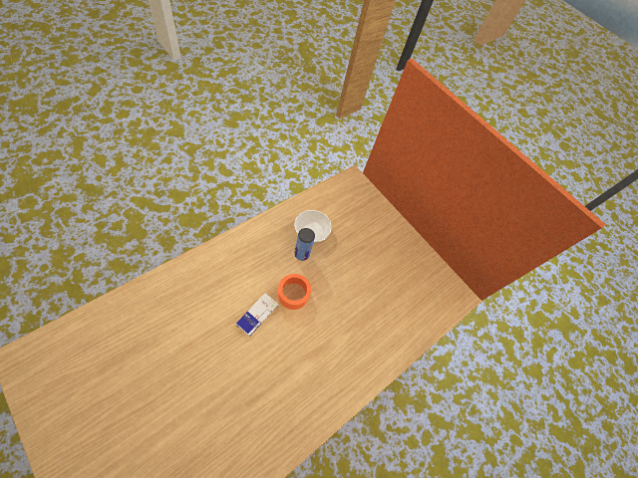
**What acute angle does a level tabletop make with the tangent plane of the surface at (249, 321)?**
0°

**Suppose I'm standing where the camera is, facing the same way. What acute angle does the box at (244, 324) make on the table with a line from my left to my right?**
52°

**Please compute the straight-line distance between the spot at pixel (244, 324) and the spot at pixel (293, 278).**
8 inches

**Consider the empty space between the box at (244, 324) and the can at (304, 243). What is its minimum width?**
6 inches

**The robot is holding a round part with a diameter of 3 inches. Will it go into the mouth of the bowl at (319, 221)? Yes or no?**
Yes

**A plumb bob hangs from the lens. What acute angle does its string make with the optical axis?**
30°

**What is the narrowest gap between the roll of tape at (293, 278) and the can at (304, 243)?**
3 inches

